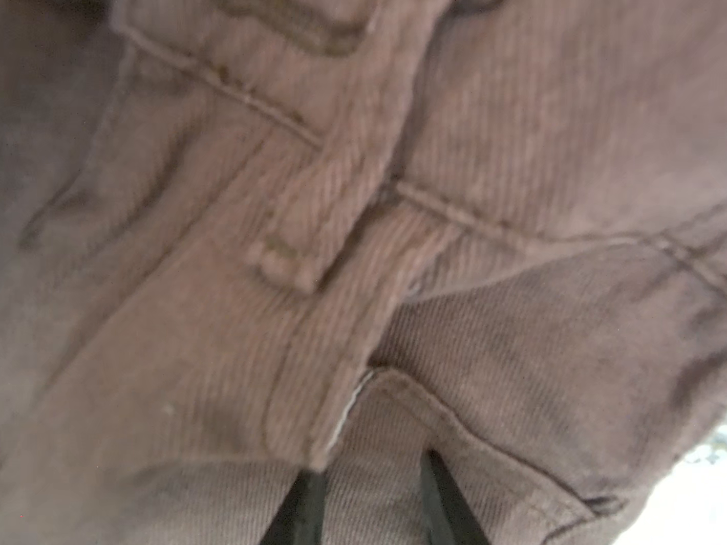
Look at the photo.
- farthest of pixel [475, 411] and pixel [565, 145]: pixel [475, 411]
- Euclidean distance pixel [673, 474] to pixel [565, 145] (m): 0.10
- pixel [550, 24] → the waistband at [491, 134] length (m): 0.02
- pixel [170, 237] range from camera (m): 0.09
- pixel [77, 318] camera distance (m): 0.09
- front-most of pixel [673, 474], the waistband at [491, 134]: waistband at [491, 134]
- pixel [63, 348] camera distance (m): 0.09
